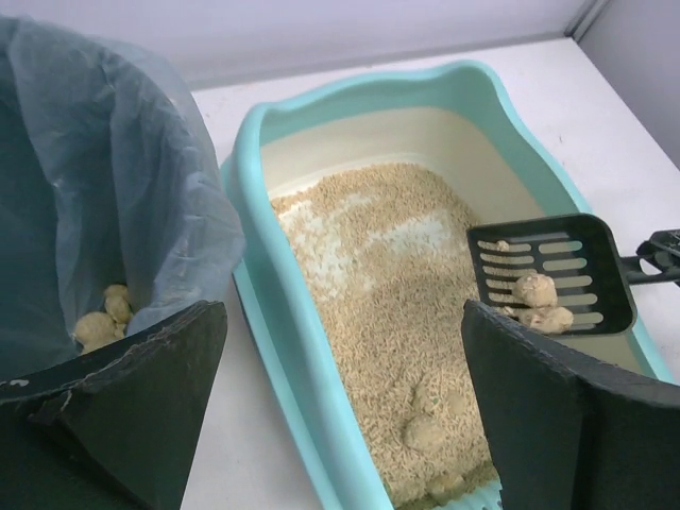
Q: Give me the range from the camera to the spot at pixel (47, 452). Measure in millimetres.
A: 62 millimetres.
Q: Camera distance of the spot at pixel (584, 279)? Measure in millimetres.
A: 331 millimetres.
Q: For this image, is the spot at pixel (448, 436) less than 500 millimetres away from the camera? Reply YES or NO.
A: YES.
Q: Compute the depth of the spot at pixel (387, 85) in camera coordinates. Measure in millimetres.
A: 409 millimetres.
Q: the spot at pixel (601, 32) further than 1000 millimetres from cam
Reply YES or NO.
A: NO.
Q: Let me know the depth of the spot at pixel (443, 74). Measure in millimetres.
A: 408 millimetres.
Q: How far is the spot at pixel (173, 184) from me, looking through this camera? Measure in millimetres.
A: 211 millimetres.
